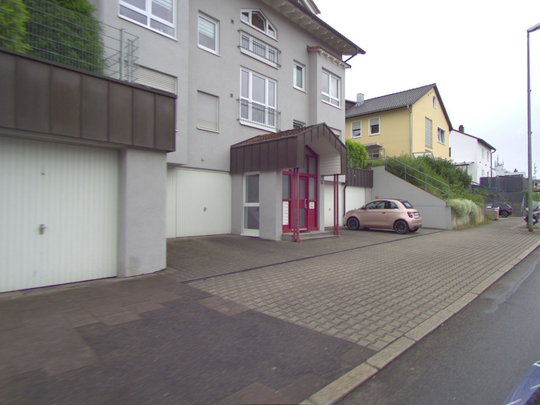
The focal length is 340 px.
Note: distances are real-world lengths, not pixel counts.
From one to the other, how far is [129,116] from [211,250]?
13.3ft

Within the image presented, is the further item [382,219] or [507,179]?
[507,179]

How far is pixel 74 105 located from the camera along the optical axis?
546 centimetres

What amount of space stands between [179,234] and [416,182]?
1424cm

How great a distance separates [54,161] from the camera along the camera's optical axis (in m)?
5.72

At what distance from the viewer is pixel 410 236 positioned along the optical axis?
13118mm

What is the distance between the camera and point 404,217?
47.6 feet

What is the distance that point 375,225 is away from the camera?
609 inches

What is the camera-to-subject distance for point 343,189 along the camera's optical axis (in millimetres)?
18894

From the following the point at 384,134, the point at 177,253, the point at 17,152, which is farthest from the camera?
the point at 384,134

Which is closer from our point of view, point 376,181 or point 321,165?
point 321,165

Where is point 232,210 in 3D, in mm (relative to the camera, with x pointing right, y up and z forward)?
(-1429, -286, 12968)

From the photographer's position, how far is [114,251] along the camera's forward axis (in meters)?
6.37

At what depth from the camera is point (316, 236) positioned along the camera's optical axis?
38.1 ft

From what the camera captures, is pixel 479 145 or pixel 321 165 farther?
pixel 479 145

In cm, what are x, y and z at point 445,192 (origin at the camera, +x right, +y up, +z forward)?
(1006, 56, 1899)

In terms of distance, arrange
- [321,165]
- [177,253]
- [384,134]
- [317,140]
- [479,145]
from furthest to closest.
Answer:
[479,145]
[384,134]
[321,165]
[317,140]
[177,253]

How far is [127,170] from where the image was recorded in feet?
20.4

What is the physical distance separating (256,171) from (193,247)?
161 inches

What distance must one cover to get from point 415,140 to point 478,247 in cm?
1810

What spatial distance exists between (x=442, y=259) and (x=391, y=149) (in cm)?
2105

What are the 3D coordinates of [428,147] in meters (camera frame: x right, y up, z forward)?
(13.77, 4.57, 28.76)

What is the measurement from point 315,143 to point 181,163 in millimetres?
4986
